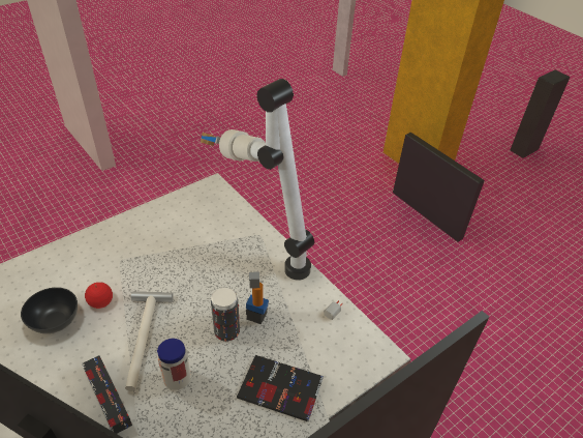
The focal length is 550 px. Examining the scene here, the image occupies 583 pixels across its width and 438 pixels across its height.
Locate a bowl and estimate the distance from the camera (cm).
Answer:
(50, 310), 146.8 cm

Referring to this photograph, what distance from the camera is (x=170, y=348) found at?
49.16 inches

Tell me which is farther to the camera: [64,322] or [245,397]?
[64,322]

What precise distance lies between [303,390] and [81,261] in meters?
0.768

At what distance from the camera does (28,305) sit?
4.691 feet

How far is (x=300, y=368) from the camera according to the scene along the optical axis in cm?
137.0

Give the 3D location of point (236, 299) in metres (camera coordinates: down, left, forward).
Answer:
(0.198, 0.136, 1.340)

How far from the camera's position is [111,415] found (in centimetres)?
122.0

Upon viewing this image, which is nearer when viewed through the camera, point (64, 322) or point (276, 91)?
point (276, 91)

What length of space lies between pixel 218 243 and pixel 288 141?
47.8cm

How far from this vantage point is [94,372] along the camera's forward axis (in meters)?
1.299

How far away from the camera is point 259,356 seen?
1.380m

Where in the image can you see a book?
(280, 387)

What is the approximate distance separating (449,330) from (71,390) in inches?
68.49

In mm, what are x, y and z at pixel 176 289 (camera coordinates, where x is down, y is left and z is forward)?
(199, 325, 1543)

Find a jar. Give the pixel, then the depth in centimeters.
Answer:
(225, 314), 133.7 centimeters

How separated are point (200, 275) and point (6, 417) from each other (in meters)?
0.627

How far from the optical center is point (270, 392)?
130.6cm

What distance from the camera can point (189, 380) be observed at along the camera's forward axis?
1.322m
